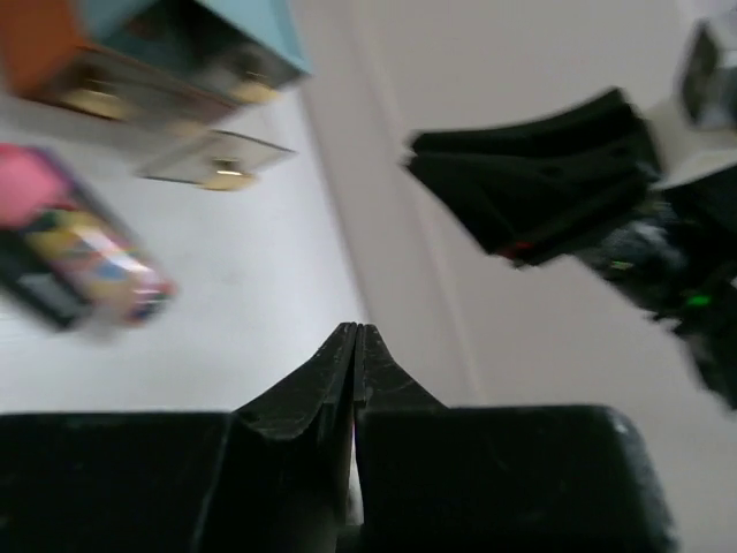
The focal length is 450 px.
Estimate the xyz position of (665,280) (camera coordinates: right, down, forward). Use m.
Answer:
(0.190, -0.002, 0.289)

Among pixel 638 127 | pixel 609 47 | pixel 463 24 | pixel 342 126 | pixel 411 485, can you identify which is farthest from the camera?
pixel 342 126

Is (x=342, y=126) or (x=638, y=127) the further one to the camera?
(x=342, y=126)

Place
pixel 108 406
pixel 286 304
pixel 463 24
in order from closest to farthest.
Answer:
1. pixel 108 406
2. pixel 286 304
3. pixel 463 24

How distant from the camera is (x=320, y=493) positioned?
6.1 centimetres

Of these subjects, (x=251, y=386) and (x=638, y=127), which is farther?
(x=251, y=386)

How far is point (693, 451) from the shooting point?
23.08 inches

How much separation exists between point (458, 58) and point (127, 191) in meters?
0.513

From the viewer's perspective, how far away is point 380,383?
0.091 m

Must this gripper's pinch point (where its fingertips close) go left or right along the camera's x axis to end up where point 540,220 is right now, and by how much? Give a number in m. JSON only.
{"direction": "right", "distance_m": 0.106}

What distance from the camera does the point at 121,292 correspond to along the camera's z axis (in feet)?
0.936

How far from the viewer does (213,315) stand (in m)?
0.413

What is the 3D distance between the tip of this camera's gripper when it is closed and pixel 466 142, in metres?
0.166

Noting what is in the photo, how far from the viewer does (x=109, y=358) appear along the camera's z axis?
30.6 cm

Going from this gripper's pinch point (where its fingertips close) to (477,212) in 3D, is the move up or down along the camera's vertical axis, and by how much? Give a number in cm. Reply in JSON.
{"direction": "up", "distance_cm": 6.0}

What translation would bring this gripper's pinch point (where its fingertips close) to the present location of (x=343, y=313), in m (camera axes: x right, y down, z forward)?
(-0.036, 0.030, 0.524)

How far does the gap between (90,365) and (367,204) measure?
1.637 ft

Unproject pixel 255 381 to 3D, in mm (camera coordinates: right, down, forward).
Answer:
(-113, 96, 437)

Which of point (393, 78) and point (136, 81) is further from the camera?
point (393, 78)

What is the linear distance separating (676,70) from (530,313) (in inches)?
14.29

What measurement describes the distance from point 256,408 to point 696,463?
710 millimetres

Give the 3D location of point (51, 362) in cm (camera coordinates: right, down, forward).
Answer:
(-19.4, 4.8, 27.0)

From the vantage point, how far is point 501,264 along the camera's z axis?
0.658 metres

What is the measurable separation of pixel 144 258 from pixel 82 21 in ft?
0.472

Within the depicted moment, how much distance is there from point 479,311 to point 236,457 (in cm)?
65.9

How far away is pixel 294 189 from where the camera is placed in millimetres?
648

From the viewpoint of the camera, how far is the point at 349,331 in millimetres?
134
